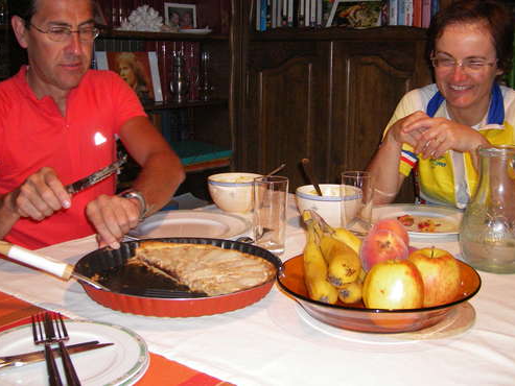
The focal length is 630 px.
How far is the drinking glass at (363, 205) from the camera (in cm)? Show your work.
Opposite edges: (354, 170), (362, 235)
True size ≈ 12.5 cm
Apparent size = √((362 − 354)² + (235 − 170)²) = 65 px
Depth = focal length × true size ÷ apparent size = 630 × 12.5 ÷ 65 = 121.2 cm
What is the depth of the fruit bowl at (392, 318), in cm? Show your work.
Opposite edges: (278, 283), (479, 290)
True size ≈ 26.0 cm
Apparent size = √((479 − 278)² + (290 − 283)²) = 201 px
Depth = focal length × true size ÷ apparent size = 630 × 26.0 ÷ 201 = 81.5 cm
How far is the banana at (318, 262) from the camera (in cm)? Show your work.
Opposite edges: (307, 226), (335, 304)
True size ≈ 10.3 cm
Apparent size = √((335 − 307)² + (304 − 226)²) = 83 px
Depth = focal length × true size ÷ apparent size = 630 × 10.3 ÷ 83 = 78.2 cm
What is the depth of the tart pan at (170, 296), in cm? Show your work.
Opposite edges: (75, 269), (279, 269)
True size ≈ 29.9 cm
Apparent size = 279 − 75 = 204 px
Depth = focal length × true size ÷ apparent size = 630 × 29.9 ÷ 204 = 92.3 cm
